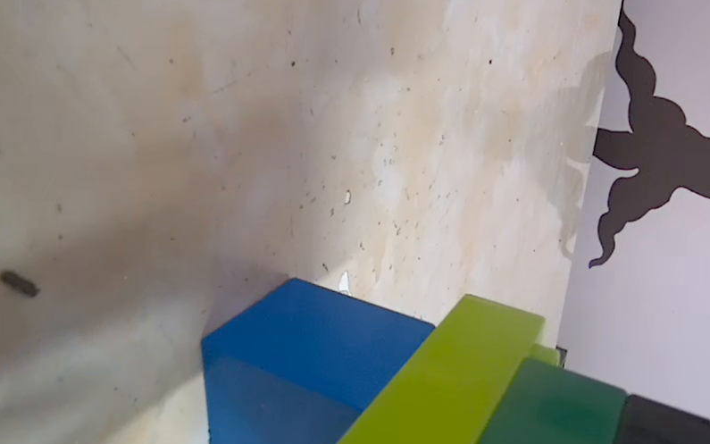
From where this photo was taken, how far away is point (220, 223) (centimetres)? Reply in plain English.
The distance from the camera to point (220, 223) is 11.8 cm.
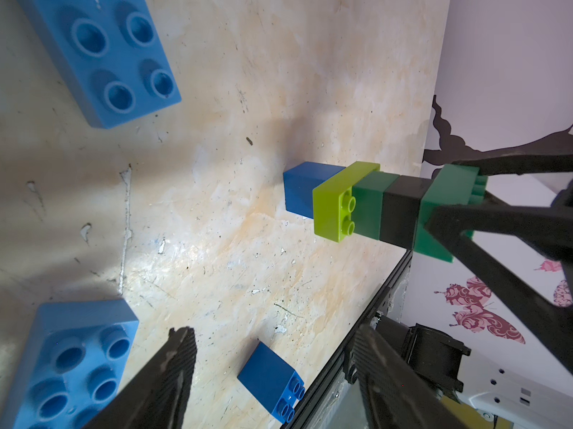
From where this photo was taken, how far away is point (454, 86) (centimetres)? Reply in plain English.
The distance from the camera to point (454, 86) is 55.0 cm.
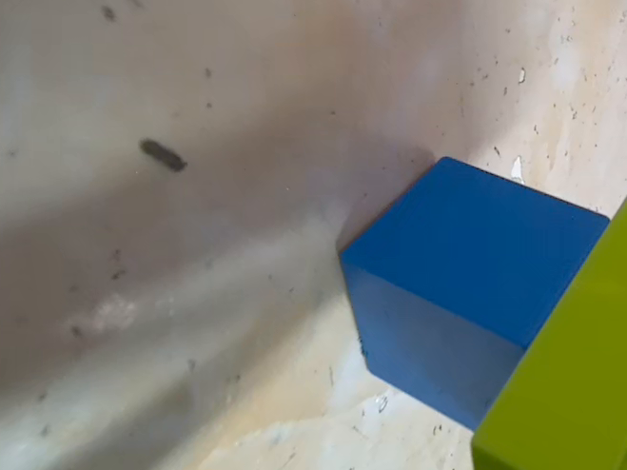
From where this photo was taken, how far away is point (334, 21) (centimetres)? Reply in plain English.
The distance from the camera to point (334, 21) is 10.1 cm.
